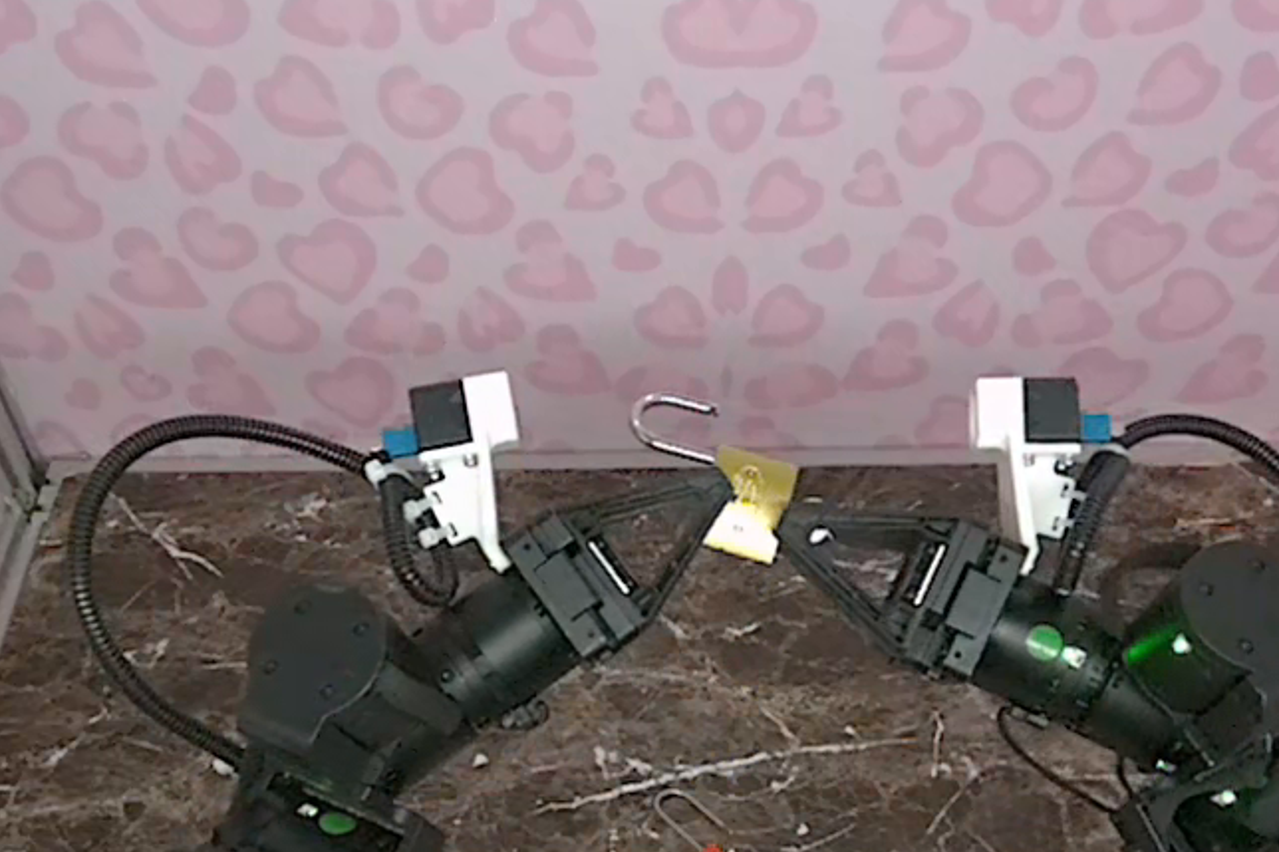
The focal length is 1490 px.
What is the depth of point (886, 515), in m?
0.64
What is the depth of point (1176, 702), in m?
0.61
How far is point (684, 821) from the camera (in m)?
1.01
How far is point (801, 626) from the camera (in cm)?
112.3
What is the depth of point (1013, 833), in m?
1.01
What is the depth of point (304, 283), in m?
1.14
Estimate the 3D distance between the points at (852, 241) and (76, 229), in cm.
57.2
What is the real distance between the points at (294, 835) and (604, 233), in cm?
62.0
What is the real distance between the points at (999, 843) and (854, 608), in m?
0.42
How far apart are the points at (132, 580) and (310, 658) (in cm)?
64.8
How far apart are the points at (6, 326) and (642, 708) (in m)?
0.58
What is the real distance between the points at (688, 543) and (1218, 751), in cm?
23.8
